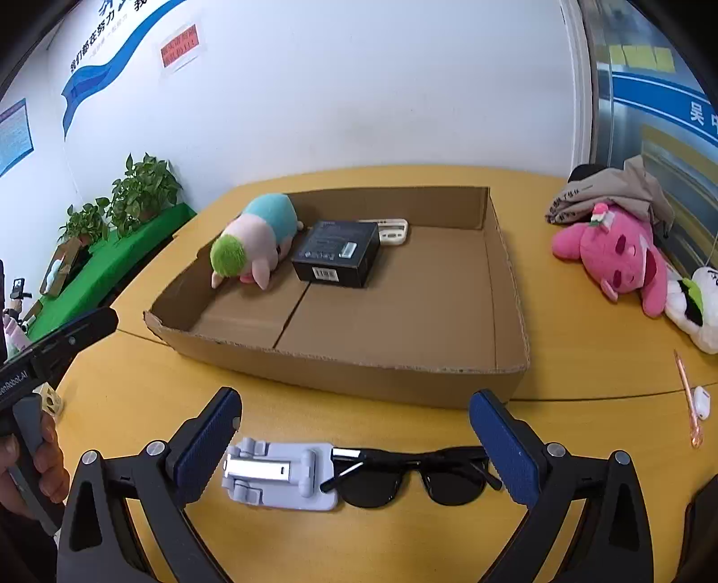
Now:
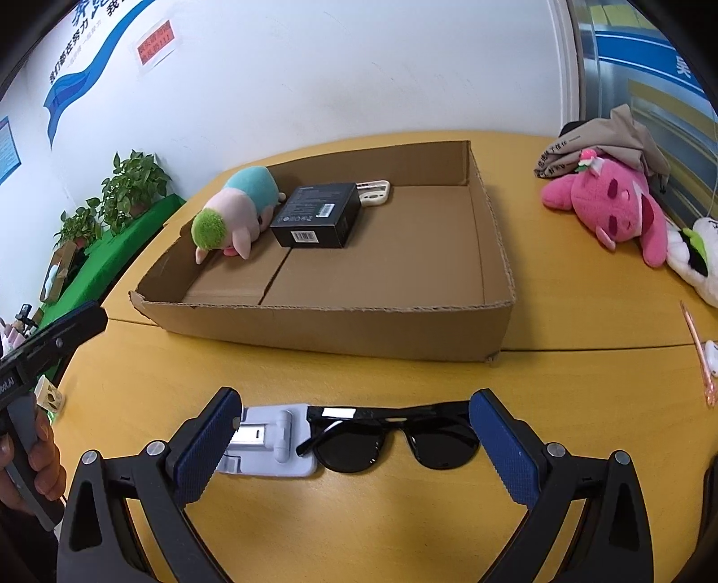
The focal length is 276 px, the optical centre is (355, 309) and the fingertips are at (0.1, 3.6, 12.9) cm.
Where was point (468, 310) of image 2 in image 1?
[488, 373]
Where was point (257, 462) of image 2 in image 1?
[281, 496]
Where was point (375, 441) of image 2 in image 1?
[395, 481]
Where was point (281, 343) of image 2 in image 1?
[303, 383]
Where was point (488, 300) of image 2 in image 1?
[502, 359]
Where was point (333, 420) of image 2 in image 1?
[355, 461]
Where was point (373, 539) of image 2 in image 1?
[385, 564]
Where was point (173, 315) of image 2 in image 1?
[190, 343]
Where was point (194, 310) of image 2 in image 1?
[216, 345]
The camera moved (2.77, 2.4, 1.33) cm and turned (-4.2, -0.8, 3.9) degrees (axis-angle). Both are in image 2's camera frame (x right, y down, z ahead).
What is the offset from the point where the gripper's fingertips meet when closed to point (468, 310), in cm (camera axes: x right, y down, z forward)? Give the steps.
Match in image 1: (488, 373)
Lens distortion: too large to triangulate
Estimated depth ≈ 15.8 cm
Right of the camera ≈ 6.9 cm
Down from the camera ≈ 0.0 cm
Offset = (right, down, depth) − fingertips = (6.9, 0.0, 15.8) − (0.1, 3.6, 12.9) = (6.8, -3.6, 2.9) cm
Between the fingers? no
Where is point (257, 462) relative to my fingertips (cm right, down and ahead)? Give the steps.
Match in image 1: (281, 496)
Lens distortion: significant, but it mostly cancels in the depth
Corrected for the turn = (281, 496) rotated by (4.2, 0.8, -3.9) degrees = (300, 471)
Shift in x = 300 − 257 = 43 px
Pixels from centre = 300 − 355 = -55 px
Depth = (focal length × move right − pixels from centre × move ahead) / shift = (276 × 2.77 − (-55) × 1.33) / 43 = (764.52 − (-73.15)) / 43 = 837.67 / 43 = 19.5 cm
Right of the camera ≈ -8.1 cm
Down from the camera ≈ 12.8 cm
Offset = (right, down, depth) − fingertips = (-8.1, 12.8, 19.5) − (0.1, 3.6, 12.9) = (-8.2, 9.2, 6.6) cm
Between the fingers? no
